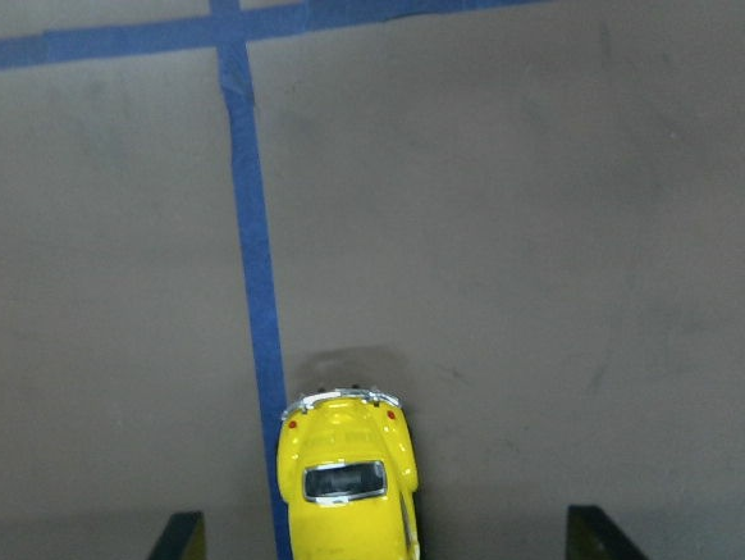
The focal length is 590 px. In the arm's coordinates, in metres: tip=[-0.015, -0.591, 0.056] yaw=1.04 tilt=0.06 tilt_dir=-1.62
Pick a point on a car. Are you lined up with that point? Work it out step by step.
Car: pixel (344, 458)
Spot straight below the gripper: (381, 491)
Error right in the picture ≈ -0.011 m
Error up in the picture ≈ 0.010 m
Picture right, in the arm's axes = (cos(yaw), sin(yaw)) = (cos(1.04), sin(1.04)) = (0.506, 0.862)
Picture up, in the arm's axes = (-sin(yaw), cos(yaw)) = (-0.862, 0.506)
Move = error right · picture right + error up · picture up = -0.011 · (0.506, 0.862) + 0.010 · (-0.862, 0.506) = (-0.014, -0.004) m
Goal = tip + move = (-0.015, -0.591) + (-0.014, -0.004) = (-0.029, -0.595) m
Distance to move = √((-0.014)² + (-0.004)²) = 0.015 m
Lined up (within 0.02 m)? 0.015 < 0.02, so yes
